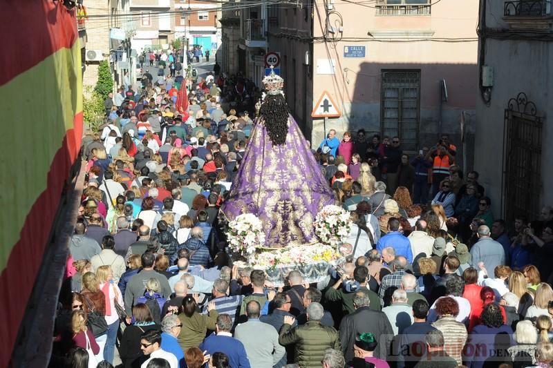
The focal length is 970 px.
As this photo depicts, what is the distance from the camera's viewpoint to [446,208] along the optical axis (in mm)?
14898

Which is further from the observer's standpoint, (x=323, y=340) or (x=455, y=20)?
(x=455, y=20)

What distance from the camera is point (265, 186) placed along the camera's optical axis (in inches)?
464

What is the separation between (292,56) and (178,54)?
44344 millimetres

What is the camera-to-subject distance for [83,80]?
31531 mm

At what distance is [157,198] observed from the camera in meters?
14.7

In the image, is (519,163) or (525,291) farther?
(519,163)

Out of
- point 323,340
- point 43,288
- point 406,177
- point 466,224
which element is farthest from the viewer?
point 406,177

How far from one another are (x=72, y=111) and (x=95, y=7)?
2720 cm

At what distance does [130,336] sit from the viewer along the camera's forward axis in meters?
8.29

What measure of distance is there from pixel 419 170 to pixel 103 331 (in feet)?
32.2

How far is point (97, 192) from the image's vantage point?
1395cm

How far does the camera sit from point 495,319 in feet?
27.0

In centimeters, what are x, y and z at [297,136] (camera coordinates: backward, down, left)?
(-1185, -58, -26)

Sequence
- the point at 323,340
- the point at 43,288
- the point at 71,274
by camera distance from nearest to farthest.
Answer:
the point at 43,288
the point at 323,340
the point at 71,274

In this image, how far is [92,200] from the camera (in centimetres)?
1327

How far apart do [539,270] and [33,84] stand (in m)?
7.85

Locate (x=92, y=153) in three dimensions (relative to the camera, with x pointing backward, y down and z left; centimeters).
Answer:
(-1734, -54, 329)

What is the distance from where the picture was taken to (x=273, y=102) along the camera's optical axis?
11.8 meters

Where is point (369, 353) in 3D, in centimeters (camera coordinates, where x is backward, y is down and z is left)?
(-762, 134, -73)

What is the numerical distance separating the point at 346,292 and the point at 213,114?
62.3 ft

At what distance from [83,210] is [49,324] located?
868 cm

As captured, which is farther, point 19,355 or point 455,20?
point 455,20
